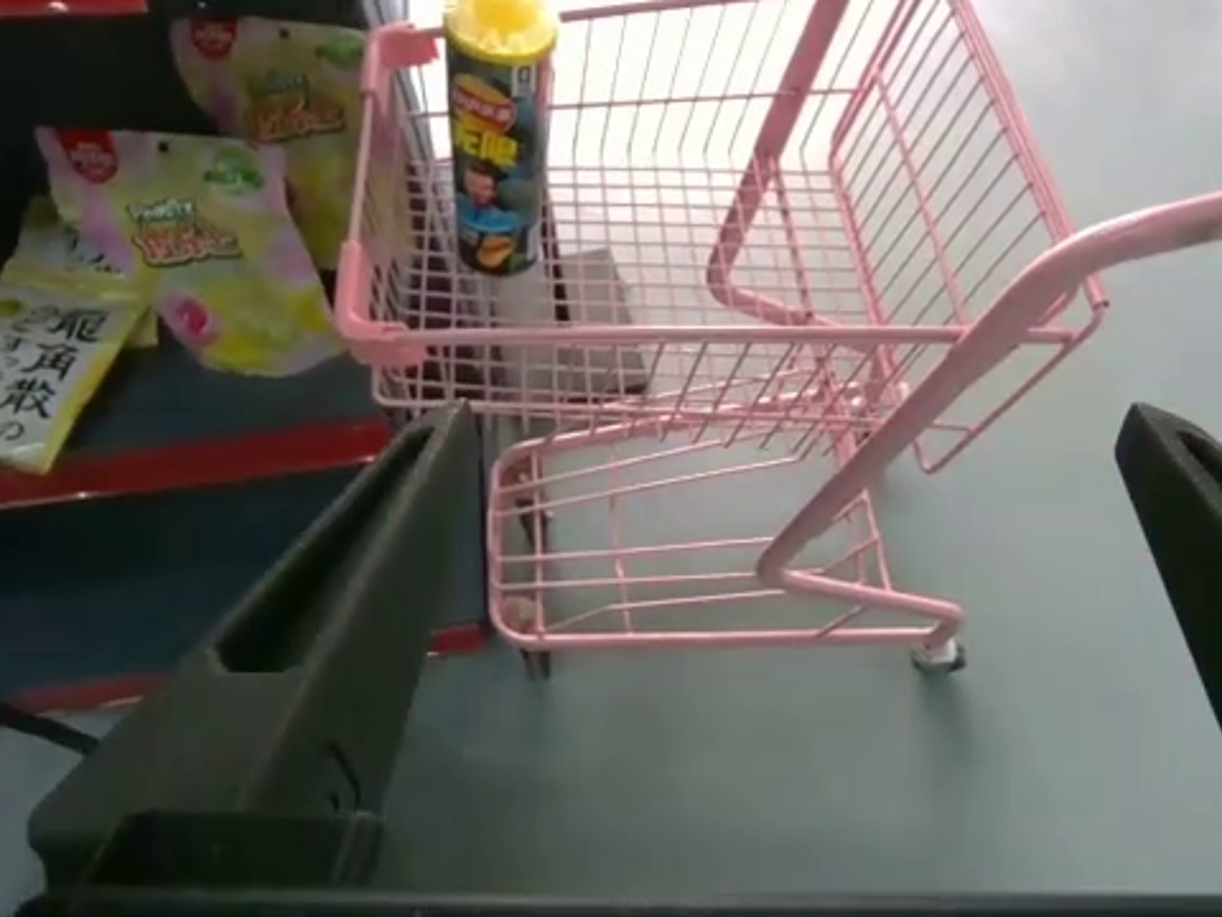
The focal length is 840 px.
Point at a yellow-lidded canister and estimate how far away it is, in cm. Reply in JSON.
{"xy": [487, 52], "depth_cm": 50.9}
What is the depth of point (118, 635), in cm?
101.0
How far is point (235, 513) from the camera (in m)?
1.084
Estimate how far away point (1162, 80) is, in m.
2.029
